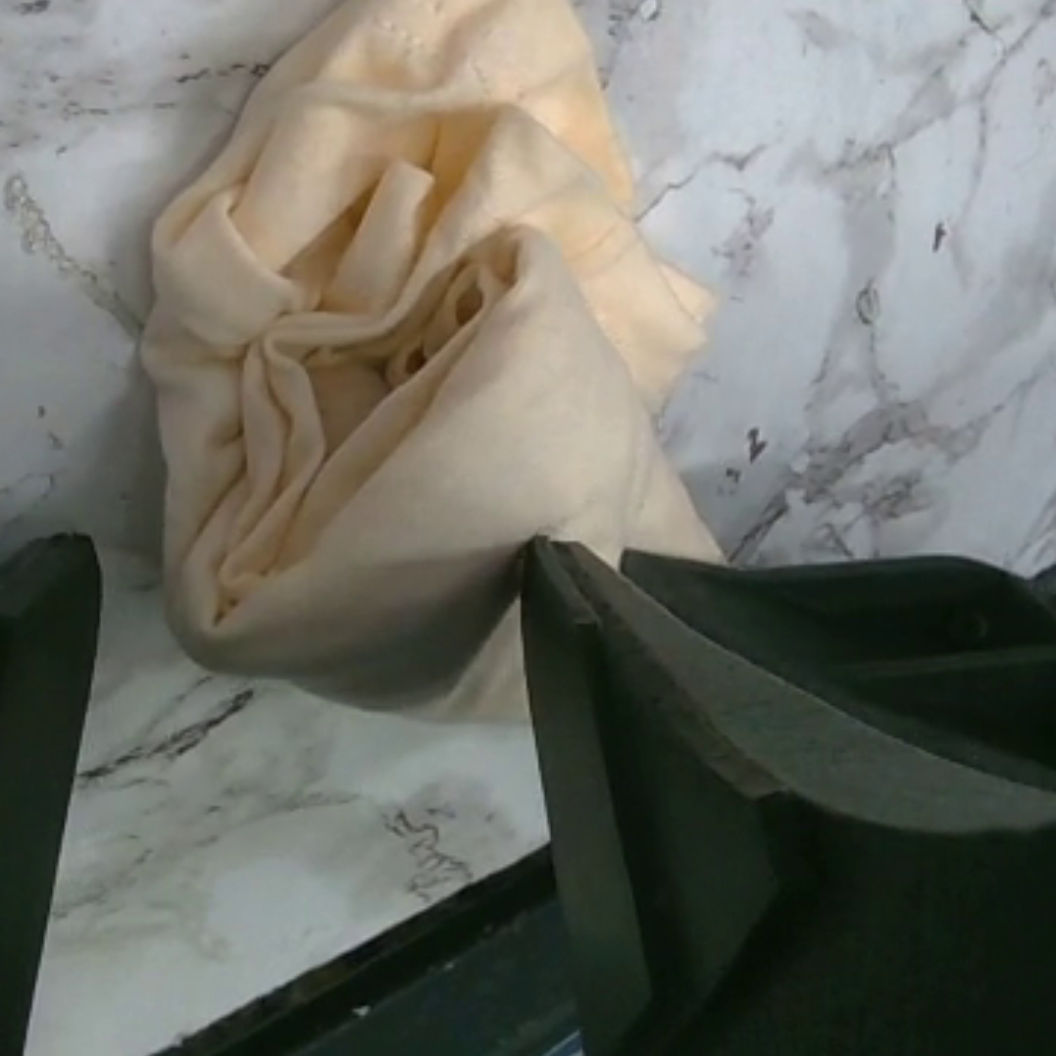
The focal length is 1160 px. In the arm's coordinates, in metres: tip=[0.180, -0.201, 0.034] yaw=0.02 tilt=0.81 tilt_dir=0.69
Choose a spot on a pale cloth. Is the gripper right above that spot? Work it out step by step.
Pale cloth: at (419, 330)
Going straight down, the gripper lands at: (307, 566)
Gap right in the picture ≈ 0.014 m
Gap up in the picture ≈ 0.031 m
Picture right, in the arm's axes = (cos(yaw), sin(yaw)) = (cos(0.02), sin(0.02)) = (1.000, 0.020)
Picture up, in the arm's axes = (-sin(yaw), cos(yaw)) = (-0.020, 1.000)
Move = gap right × picture right + gap up × picture up = 0.014 × (1.000, 0.020) + 0.031 × (-0.020, 1.000) = (0.013, 0.031) m
Target = tip + move = (0.180, -0.201) + (0.013, 0.031) = (0.193, -0.170) m
Length of the move = √(0.013² + 0.031²) = 0.034 m
Lined up (within 0.02 m)? 0.034 ≥ 0.02, so no
